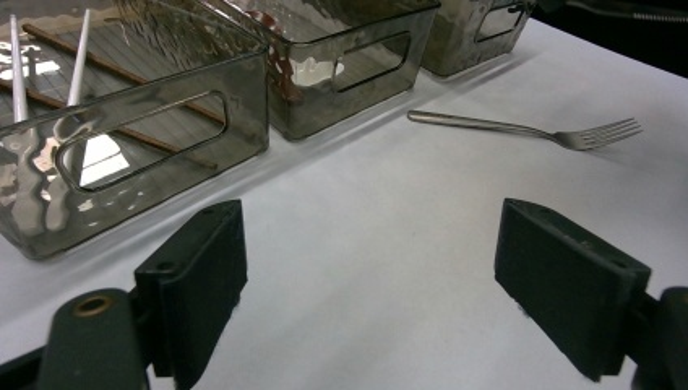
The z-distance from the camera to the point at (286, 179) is 9.4 in.
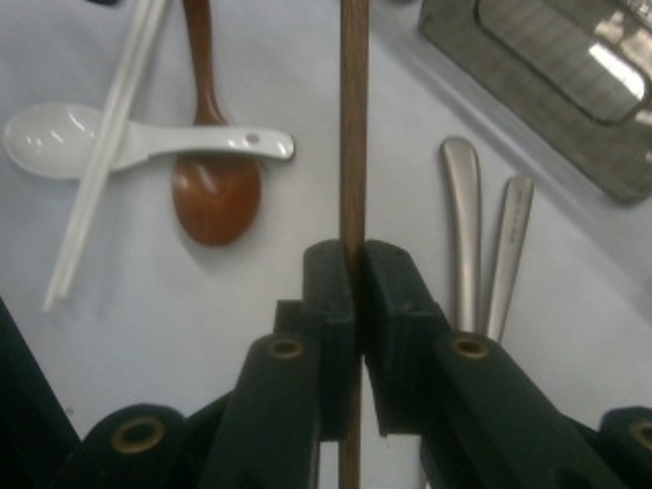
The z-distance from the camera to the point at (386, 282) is 3.2 in.
